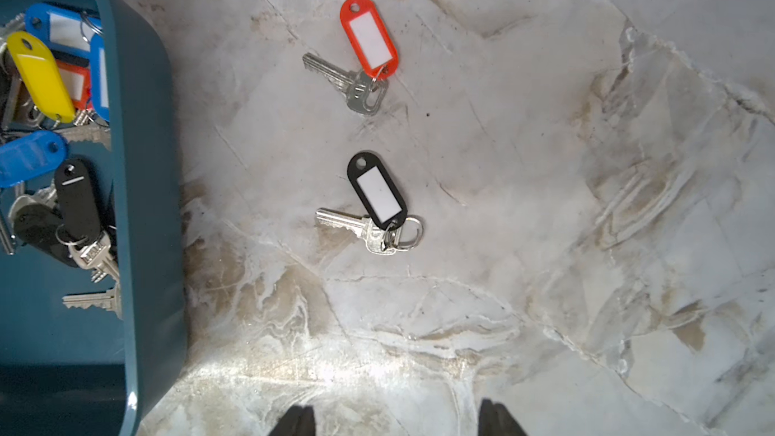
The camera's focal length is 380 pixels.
If a wipe transition reveals the image starting from the left edge, is the gripper revealed before or after the yellow tag located at [34, 61]?
A: after B: before
A
If a person described the red-tagged key located at [359, 17] as being to the left of the yellow tag located at [34, 61] here, did they get it right?
A: yes B: no
B
Poking the blue tag located at [31, 156] so it drifts toward the red-tagged key located at [359, 17]: right or left side, as the camera sees it?
A: left B: right
A
Which sideways error, left or right from the camera's view, does the blue tag located at [31, 156] have when the gripper is the reference?
A: right B: left
B
